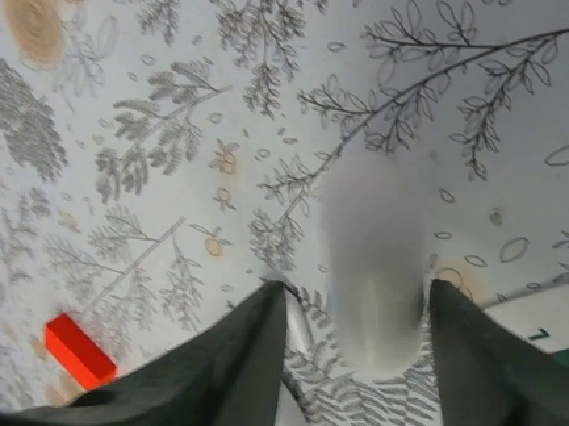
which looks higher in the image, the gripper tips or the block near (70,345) the gripper tips
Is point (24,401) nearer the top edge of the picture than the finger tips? no
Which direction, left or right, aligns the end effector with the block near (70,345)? left
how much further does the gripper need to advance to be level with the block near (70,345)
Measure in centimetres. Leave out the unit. 7.5
